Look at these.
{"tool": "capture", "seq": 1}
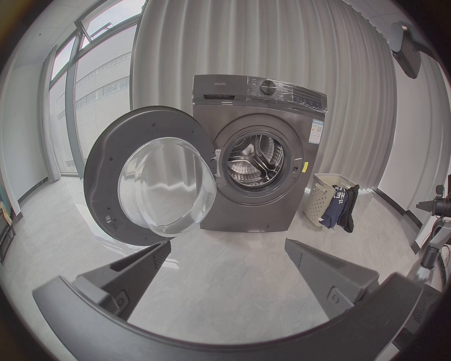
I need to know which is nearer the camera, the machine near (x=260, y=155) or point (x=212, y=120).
point (x=212, y=120)
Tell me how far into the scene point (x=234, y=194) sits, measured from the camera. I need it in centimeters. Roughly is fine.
62 centimeters
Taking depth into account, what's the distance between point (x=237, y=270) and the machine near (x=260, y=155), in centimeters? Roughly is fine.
70 centimeters
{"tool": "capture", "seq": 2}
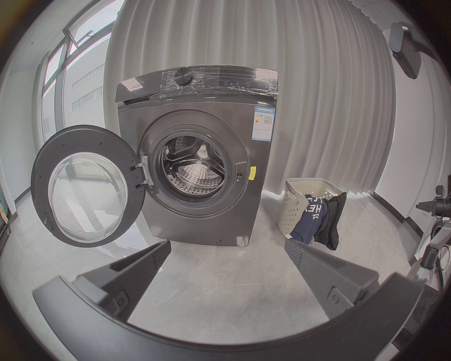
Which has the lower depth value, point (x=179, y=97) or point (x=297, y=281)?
point (x=179, y=97)
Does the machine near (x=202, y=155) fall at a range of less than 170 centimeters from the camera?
yes
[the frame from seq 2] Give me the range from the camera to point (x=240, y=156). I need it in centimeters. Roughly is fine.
42 centimeters
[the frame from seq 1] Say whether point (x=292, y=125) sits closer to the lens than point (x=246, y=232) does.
yes
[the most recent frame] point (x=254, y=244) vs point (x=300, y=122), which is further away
point (x=300, y=122)
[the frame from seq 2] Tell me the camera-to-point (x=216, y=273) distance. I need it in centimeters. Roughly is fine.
52 centimeters
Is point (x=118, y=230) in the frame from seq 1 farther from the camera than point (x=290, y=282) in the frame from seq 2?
no
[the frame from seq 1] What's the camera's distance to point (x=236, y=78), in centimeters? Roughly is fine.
38 centimeters
